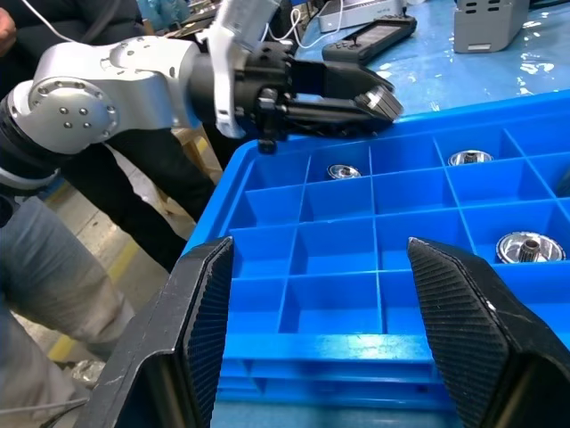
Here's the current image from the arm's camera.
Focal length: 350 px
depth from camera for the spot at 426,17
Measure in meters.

The depth is 0.738 m.

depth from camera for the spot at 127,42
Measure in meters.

The depth is 0.235 m.

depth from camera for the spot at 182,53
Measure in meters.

The depth is 0.231 m.

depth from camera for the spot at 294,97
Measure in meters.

The depth is 0.249 m.

